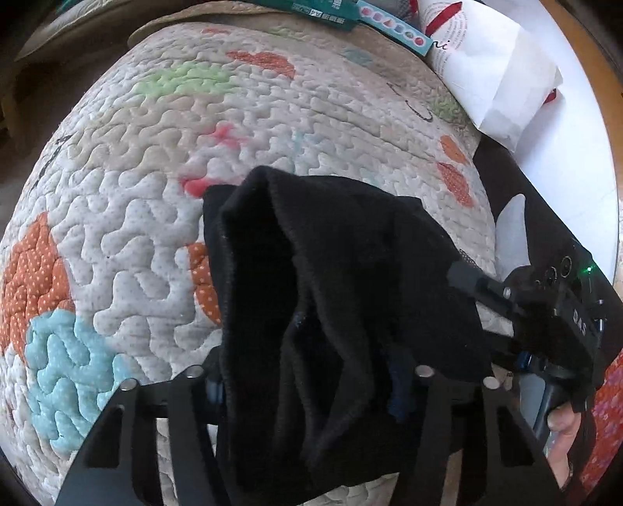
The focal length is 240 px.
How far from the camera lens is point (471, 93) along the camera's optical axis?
34.6 centimetres

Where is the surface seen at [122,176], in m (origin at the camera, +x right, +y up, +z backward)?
(-0.119, 0.054, -0.110)

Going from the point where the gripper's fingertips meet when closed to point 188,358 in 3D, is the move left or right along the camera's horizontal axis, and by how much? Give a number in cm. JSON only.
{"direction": "left", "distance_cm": 6.0}

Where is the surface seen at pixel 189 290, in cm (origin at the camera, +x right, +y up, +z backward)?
(-6.3, -1.5, -11.5)

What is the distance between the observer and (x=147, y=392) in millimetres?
62

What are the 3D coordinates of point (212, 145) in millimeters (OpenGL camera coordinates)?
(-70, 84, -148)

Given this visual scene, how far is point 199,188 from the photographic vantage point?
133mm

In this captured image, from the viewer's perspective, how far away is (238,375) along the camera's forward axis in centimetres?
8.6

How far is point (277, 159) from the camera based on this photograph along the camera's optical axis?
0.176 meters

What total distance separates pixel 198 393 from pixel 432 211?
0.944 ft

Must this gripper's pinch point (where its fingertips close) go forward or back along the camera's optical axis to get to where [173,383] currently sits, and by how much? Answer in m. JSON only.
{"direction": "back", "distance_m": 0.065}

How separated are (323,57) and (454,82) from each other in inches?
13.44

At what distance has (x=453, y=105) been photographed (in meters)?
0.424

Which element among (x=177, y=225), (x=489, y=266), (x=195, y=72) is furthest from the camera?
(x=489, y=266)

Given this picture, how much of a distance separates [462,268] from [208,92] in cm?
24.7

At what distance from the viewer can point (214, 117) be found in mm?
158

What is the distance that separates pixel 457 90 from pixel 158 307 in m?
0.664

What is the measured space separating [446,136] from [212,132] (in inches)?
17.17

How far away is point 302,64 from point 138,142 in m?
0.255

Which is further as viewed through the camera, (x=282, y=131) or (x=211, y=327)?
(x=282, y=131)

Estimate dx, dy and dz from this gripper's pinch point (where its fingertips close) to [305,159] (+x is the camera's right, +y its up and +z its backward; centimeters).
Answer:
(-0.3, 12.2, -6.1)

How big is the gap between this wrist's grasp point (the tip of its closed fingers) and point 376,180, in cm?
16.9

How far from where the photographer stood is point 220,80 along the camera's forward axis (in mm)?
176

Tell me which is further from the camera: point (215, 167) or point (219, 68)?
point (219, 68)

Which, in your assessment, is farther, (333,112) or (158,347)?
(333,112)

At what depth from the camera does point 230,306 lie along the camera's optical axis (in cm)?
9.3

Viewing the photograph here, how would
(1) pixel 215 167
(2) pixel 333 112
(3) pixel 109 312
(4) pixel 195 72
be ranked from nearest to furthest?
(3) pixel 109 312, (1) pixel 215 167, (4) pixel 195 72, (2) pixel 333 112
